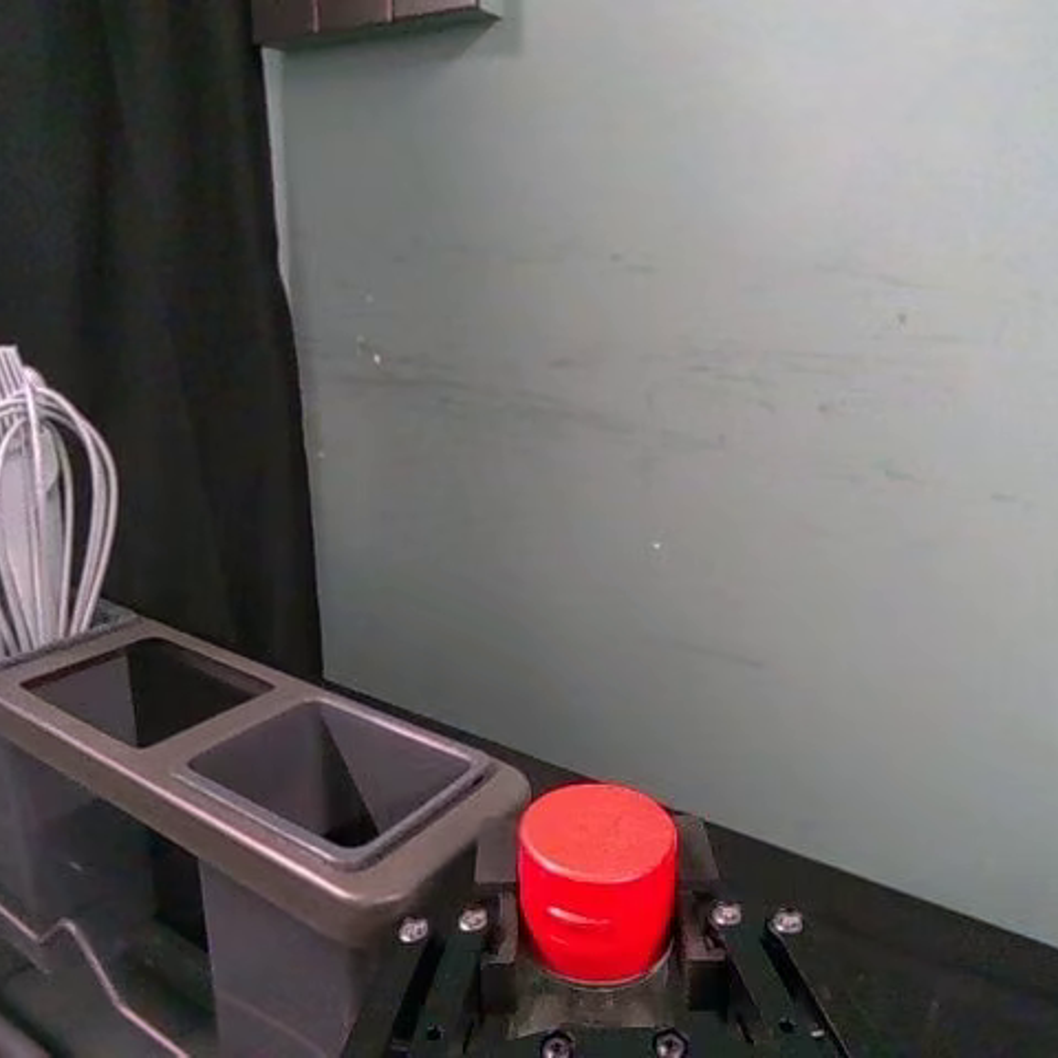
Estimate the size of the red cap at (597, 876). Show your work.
True size ≈ 2.9 cm
Edges: (597, 785), (597, 981)
Apparent size = 981 - 785 = 196 px
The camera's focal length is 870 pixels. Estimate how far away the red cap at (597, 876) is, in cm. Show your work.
Depth = focal length · true size / apparent size = 870 · 2.9 / 196 = 12.9 cm
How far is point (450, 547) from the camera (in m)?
0.89
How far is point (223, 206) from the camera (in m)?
0.85
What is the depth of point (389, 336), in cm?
86.2
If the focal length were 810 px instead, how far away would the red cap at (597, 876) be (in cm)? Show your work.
Depth = focal length · true size / apparent size = 810 · 2.9 / 196 = 12.0 cm
